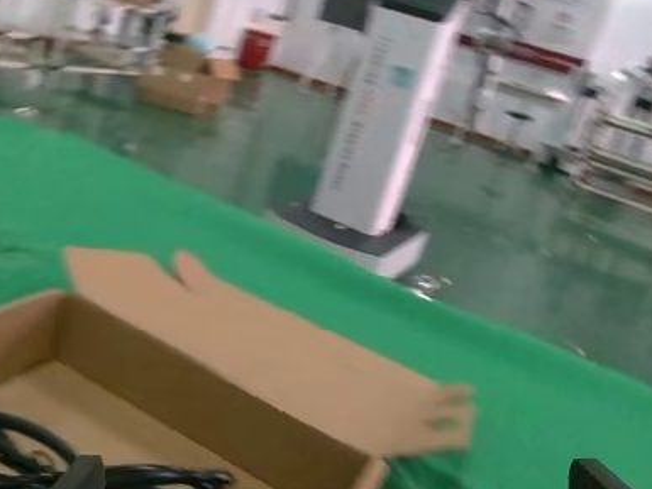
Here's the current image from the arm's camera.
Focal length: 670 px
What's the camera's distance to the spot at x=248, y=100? 5.95 metres, roughly.
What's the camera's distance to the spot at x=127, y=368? 0.44 metres, roughly.
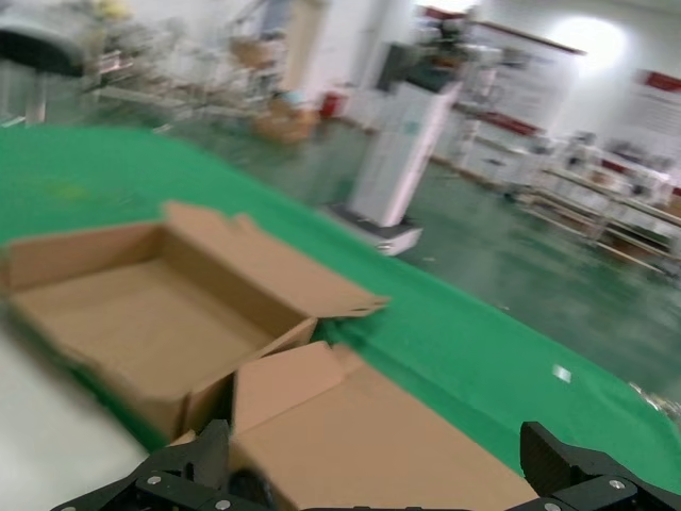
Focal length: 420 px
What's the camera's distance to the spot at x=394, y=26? 6.16 metres, roughly.
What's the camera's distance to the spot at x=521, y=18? 5.63 metres, roughly.
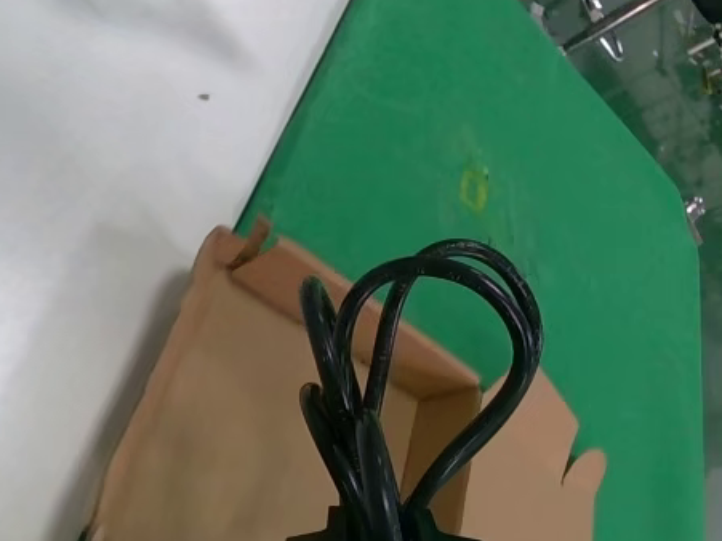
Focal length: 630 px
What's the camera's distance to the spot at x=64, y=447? 0.29 metres, roughly.
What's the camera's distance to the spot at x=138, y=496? 0.29 metres, roughly.
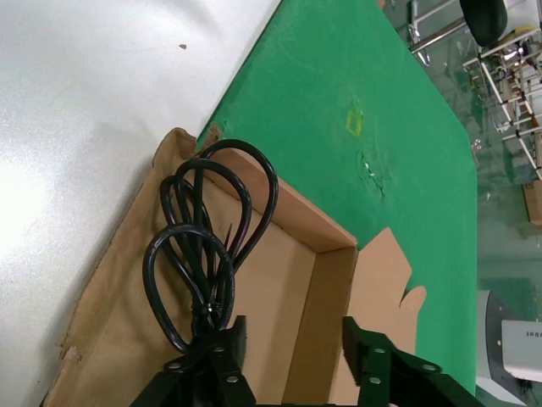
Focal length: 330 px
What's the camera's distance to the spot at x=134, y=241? 0.22 metres, roughly.
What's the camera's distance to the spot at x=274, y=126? 0.37 metres, roughly.
